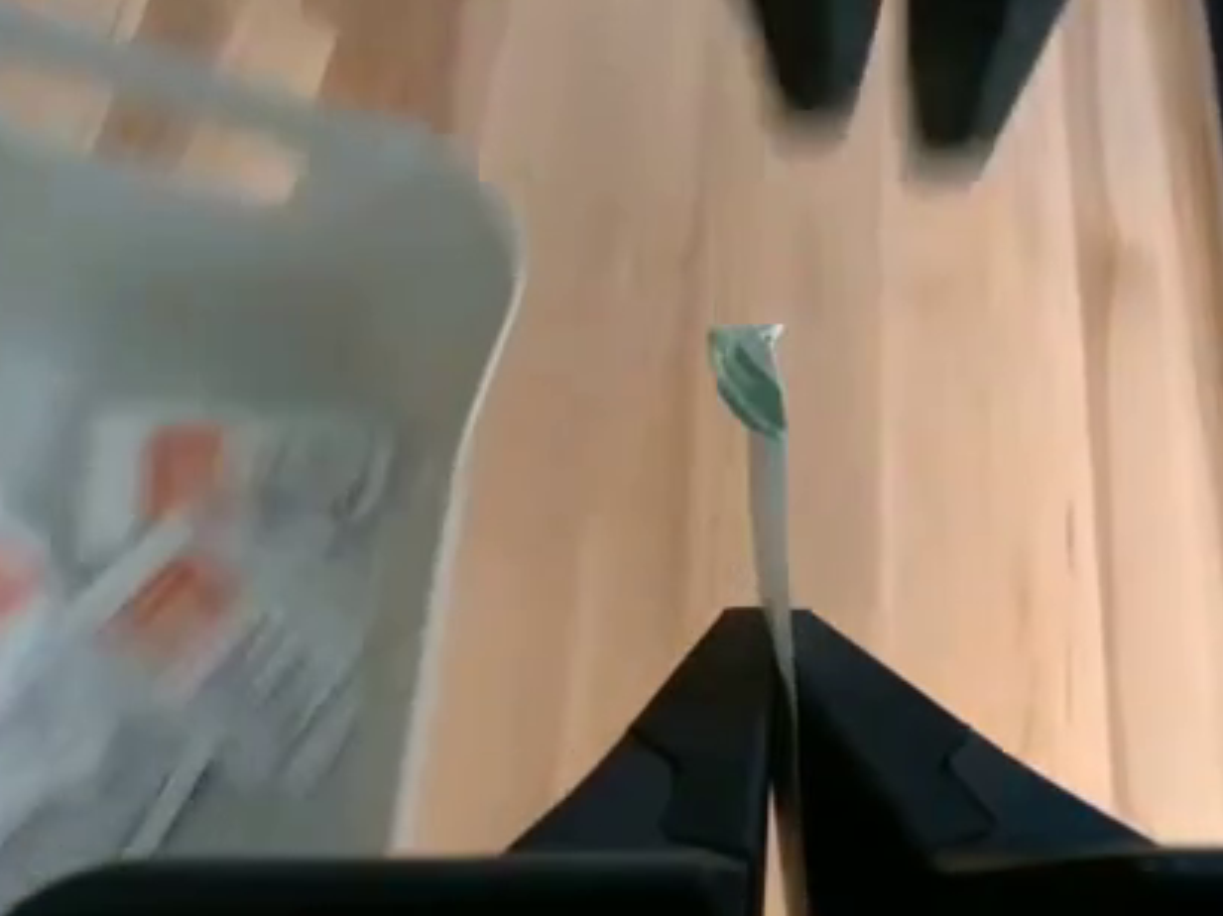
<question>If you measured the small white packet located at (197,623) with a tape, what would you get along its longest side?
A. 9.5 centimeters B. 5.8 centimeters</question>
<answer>B</answer>
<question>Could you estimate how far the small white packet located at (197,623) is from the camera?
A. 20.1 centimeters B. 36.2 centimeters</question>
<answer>A</answer>
